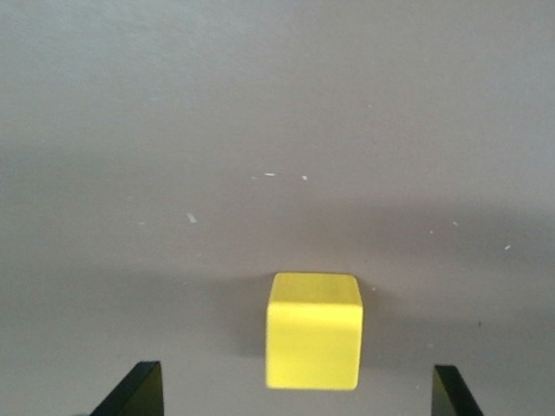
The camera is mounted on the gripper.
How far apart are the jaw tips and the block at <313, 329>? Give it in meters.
Right now, the block at <313, 329> is 0.075 meters from the gripper tips.
